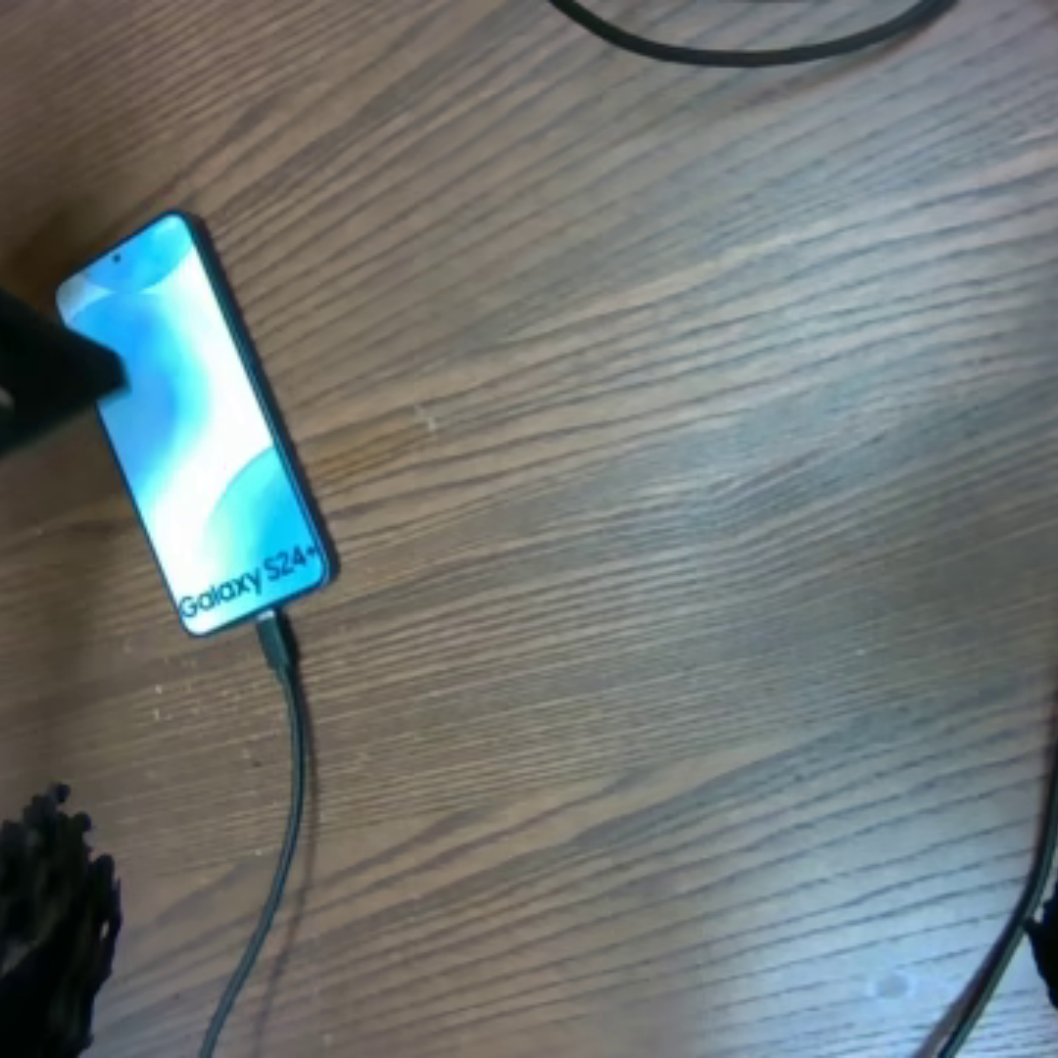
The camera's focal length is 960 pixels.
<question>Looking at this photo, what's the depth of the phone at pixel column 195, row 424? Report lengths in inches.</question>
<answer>Approximately 14.8 in.</answer>
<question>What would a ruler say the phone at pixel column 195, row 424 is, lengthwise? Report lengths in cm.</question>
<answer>It's about 15.6 cm long.</answer>
